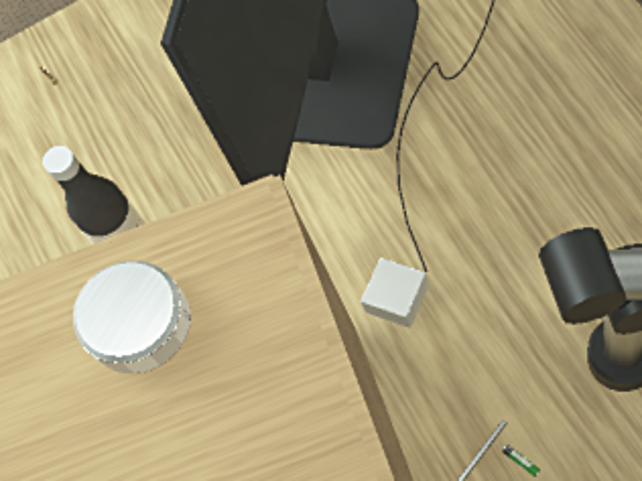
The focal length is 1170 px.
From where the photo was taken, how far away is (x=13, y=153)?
1496 millimetres

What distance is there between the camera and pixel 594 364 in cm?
120.1

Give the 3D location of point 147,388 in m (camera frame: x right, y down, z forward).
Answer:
(-0.135, 0.116, 0.927)

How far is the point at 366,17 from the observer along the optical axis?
4.819 feet

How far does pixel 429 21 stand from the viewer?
1.46 m

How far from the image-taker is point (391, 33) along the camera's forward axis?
1.45 meters

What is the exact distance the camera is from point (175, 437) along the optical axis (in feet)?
2.97

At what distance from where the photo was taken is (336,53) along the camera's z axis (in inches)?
57.28

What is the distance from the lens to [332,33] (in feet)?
4.69

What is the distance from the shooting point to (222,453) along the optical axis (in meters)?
0.89
